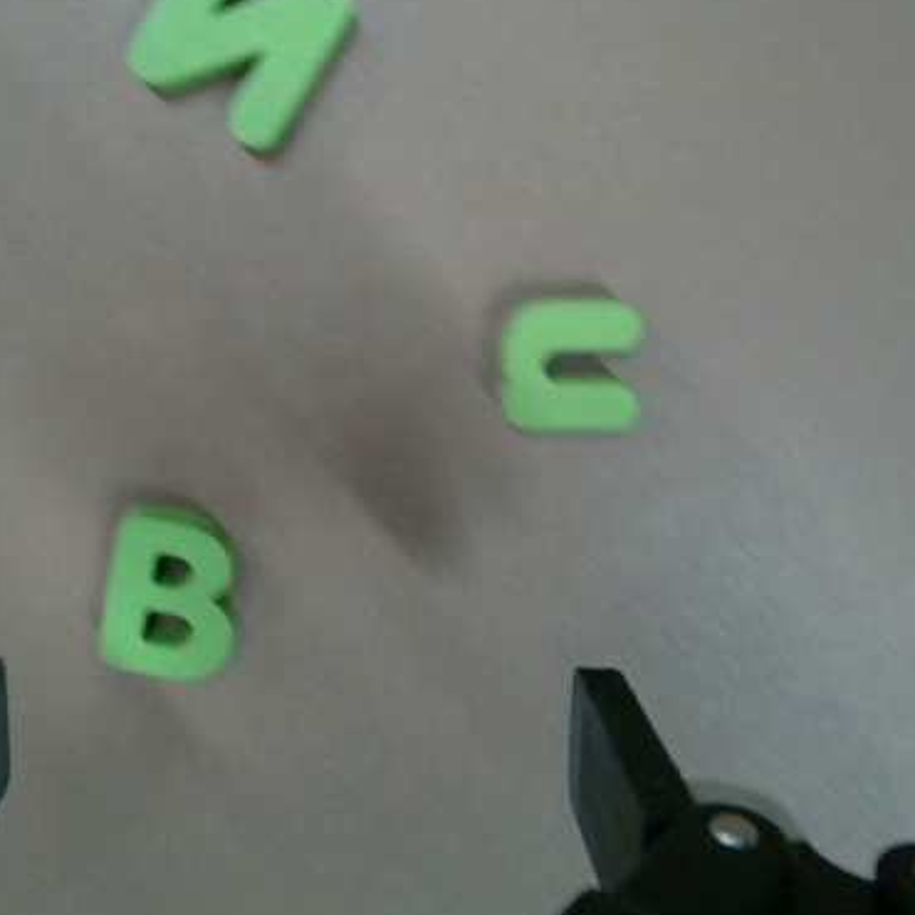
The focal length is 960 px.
Q: Along the viewing direction, how far away is the green letter at pixel [164, 609]?
A: That's 185 mm.
Q: How long would the green letter at pixel [164, 609] be if I held it up to a ruler?
A: around 33 mm
Q: How wide does the green letter at pixel [164, 609] measure?
A: Roughly 22 mm.
